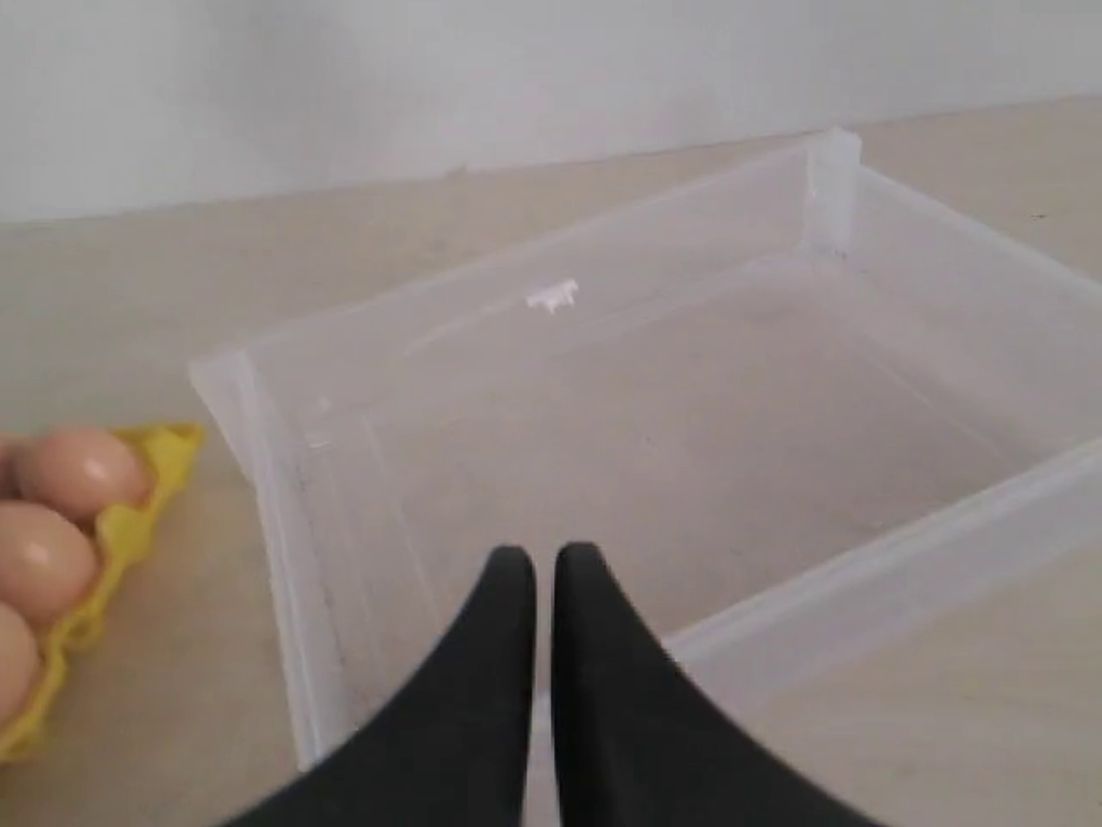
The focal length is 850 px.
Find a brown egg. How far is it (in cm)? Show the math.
Location: (47, 560)
Edges: (49, 510), (49, 624)
Apparent size = 624 - 510 = 114 px
Real size: about 4.2 cm
Distance from the camera = focal length * real size / apparent size = 850 * 4.2 / 114 = 31.3 cm
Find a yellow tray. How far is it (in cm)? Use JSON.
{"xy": [166, 447], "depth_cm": 38.2}
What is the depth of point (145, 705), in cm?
31.9
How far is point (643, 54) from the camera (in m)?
0.619
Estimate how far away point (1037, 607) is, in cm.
29.4
